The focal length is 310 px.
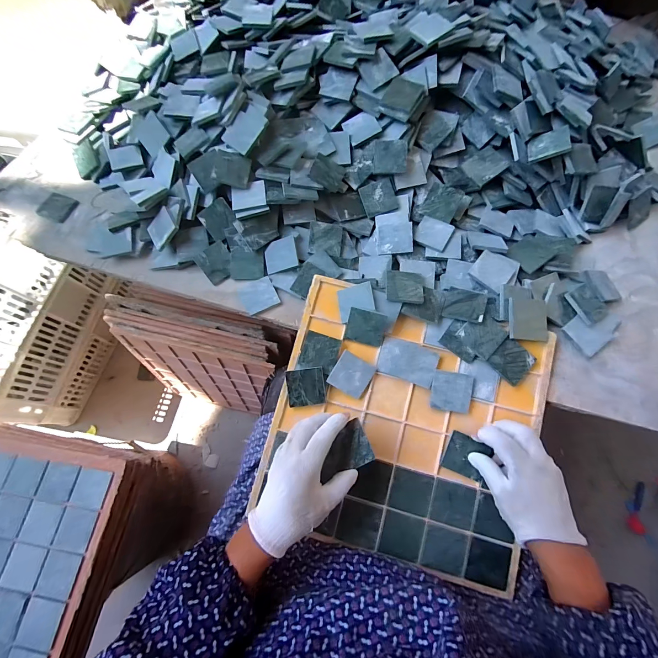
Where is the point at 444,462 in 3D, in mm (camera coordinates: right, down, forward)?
(144, 167, 384)

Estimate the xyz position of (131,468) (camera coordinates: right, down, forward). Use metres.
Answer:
(-0.293, 0.207, 0.460)

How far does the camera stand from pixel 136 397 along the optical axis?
851 mm

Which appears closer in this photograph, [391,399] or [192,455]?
[391,399]

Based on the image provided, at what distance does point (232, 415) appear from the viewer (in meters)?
0.883

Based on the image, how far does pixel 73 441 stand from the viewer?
0.475 metres

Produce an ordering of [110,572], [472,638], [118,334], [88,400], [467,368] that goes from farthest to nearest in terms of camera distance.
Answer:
[88,400] > [118,334] > [110,572] > [467,368] > [472,638]

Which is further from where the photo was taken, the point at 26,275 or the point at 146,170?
the point at 26,275

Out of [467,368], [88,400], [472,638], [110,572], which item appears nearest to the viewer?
[472,638]

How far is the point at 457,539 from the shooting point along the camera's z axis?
36.8 centimetres

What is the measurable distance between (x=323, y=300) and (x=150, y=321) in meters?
0.373

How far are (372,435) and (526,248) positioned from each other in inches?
13.49

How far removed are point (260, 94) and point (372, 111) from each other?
17.1cm

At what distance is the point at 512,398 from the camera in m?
0.391

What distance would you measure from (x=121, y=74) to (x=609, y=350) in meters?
0.894

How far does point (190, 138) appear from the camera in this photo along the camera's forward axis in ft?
1.518

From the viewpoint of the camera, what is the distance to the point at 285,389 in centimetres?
41.5

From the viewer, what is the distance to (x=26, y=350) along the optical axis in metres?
0.625

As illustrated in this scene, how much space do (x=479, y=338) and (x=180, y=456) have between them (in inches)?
31.53

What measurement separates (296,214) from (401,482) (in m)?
0.396

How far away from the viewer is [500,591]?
357 mm

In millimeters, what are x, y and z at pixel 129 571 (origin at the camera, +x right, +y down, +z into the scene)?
(-345, 420, 534)

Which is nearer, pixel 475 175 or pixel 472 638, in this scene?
pixel 472 638
